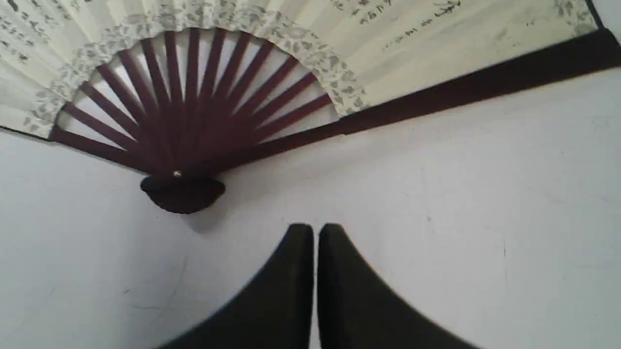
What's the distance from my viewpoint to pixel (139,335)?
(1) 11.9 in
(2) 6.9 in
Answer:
1
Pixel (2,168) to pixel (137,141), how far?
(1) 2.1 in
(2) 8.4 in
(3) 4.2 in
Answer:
3
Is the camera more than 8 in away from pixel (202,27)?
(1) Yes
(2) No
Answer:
1
